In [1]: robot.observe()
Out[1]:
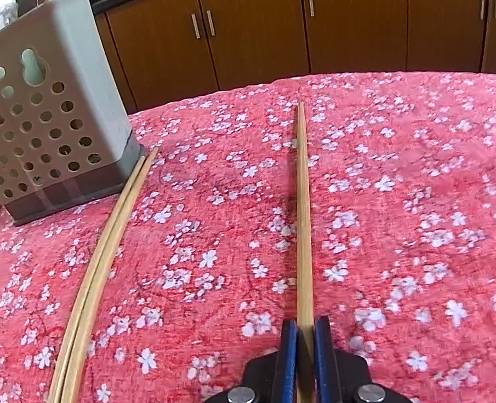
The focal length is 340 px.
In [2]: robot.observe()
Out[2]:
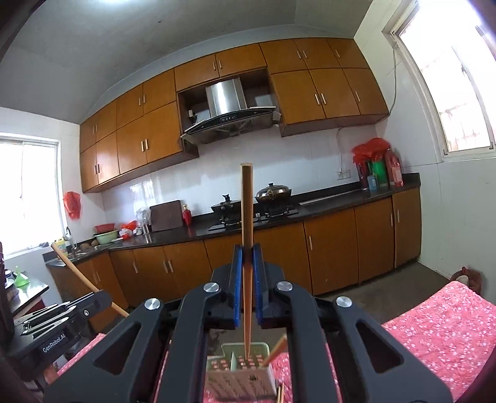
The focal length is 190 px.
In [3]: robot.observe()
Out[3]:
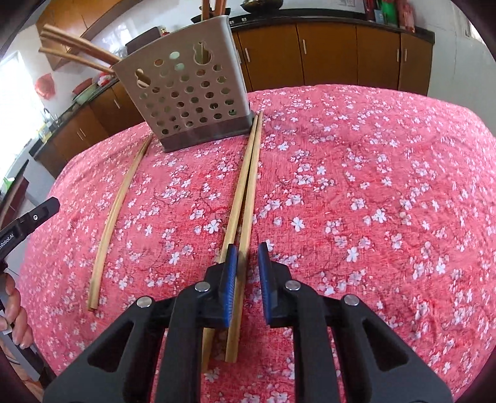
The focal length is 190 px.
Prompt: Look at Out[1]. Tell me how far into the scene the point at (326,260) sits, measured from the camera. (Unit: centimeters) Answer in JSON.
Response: {"result_cm": 14.8}

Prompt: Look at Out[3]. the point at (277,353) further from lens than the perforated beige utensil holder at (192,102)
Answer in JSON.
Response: {"result": false}

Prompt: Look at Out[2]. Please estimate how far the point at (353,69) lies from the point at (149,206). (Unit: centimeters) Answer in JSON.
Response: {"result_cm": 270.0}

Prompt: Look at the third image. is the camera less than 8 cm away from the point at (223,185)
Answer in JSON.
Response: {"result": false}

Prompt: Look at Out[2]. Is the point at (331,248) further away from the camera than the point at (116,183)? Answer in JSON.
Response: {"result": false}

